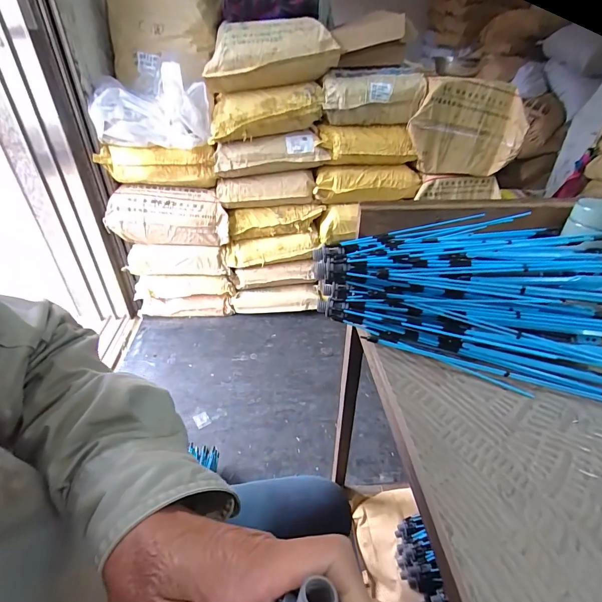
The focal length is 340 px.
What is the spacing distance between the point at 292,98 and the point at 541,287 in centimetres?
110.9

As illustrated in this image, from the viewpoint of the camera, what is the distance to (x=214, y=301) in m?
1.56

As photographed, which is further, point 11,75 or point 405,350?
point 11,75

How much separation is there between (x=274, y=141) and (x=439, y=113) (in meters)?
0.59

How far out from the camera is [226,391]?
4.247 ft

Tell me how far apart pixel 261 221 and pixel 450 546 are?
1.32 m

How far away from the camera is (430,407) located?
318mm

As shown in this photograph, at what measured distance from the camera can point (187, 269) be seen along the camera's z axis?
1482 millimetres

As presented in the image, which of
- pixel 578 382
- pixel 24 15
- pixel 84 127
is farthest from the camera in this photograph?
pixel 84 127

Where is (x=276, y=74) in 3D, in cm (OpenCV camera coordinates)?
(-8.3, -75.8, 115.3)

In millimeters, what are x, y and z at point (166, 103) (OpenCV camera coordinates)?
(-457, -672, 1172)

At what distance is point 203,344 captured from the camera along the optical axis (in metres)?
1.47

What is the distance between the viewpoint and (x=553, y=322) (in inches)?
13.48

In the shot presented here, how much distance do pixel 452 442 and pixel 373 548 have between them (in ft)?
2.07

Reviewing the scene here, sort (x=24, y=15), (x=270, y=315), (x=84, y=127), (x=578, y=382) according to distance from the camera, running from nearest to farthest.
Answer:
(x=578, y=382) < (x=24, y=15) < (x=84, y=127) < (x=270, y=315)

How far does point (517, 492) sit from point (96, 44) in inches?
68.54

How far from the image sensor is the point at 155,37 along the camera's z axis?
4.193 feet

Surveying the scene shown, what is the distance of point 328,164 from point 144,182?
70.5 centimetres

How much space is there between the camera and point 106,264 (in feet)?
4.62

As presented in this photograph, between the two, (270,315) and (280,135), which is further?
(270,315)

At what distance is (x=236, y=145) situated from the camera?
4.113 ft

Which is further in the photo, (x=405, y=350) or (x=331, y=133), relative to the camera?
(x=331, y=133)

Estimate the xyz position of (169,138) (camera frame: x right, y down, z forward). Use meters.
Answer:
(-0.465, -0.572, 1.213)
